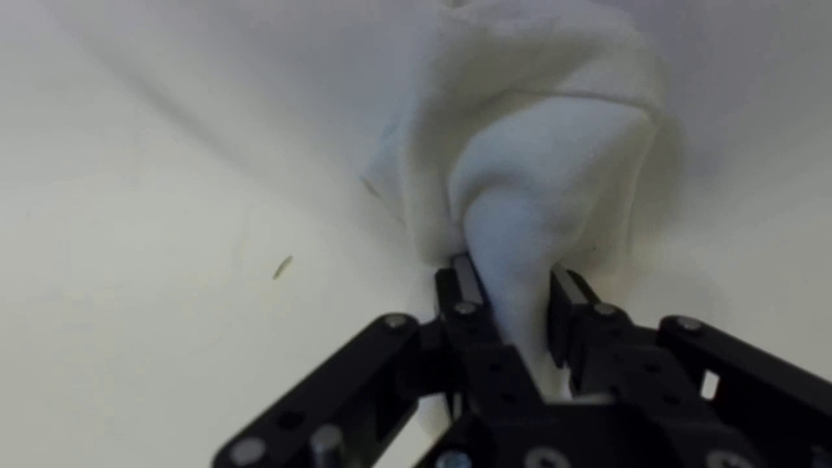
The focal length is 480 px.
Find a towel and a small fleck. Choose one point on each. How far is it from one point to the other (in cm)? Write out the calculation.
Towel: at (518, 135), depth ≈ 14.1 cm
Small fleck: at (287, 262), depth ≈ 19.2 cm
Gap across the image ≈ 9.1 cm
Depth gap = 19.2 − 14.1 = 5.1 cm
Distance = √(gap across the image² + depth gap²) = √(9.1² + 5.1²) = 10.4 cm
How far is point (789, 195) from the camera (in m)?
0.177
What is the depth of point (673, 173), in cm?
17.4
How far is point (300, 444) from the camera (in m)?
0.082
